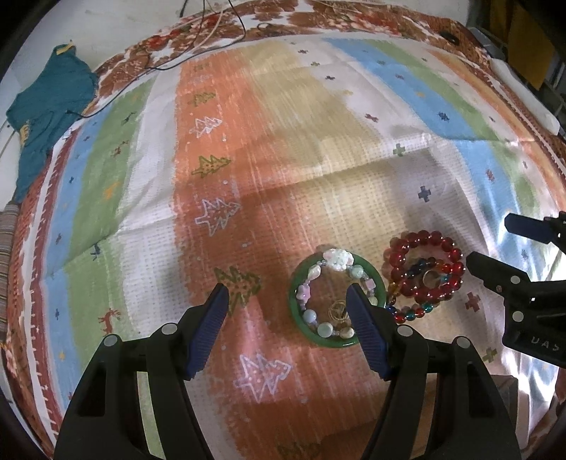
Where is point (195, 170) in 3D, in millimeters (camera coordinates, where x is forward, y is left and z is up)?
(203, 93, 65)

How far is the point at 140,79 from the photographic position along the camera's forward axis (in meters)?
0.326

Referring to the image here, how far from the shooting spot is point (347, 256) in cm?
15.2

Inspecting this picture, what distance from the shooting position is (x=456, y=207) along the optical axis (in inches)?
6.70

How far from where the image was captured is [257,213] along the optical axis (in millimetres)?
179

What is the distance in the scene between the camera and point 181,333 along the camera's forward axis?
0.072m

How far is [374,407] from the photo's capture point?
11.7 centimetres

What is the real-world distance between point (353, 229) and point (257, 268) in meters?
0.082

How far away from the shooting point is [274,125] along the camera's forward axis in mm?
221

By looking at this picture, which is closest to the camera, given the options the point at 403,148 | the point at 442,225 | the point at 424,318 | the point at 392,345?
the point at 392,345

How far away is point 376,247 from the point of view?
165 millimetres

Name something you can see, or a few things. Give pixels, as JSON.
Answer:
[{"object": "pastel bead bracelet", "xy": [311, 274]}, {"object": "teal garment", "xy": [46, 103]}, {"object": "red bead bracelet", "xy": [425, 241]}, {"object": "darker multicoloured bead strand", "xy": [423, 266]}]

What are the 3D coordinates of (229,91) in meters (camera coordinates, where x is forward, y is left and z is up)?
(0.255, 0.083, 0.203)

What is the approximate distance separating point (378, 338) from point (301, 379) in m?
0.090

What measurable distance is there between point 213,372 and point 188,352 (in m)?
0.086

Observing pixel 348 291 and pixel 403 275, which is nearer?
pixel 348 291

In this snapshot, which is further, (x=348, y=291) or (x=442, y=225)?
(x=442, y=225)

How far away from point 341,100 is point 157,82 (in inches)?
14.04
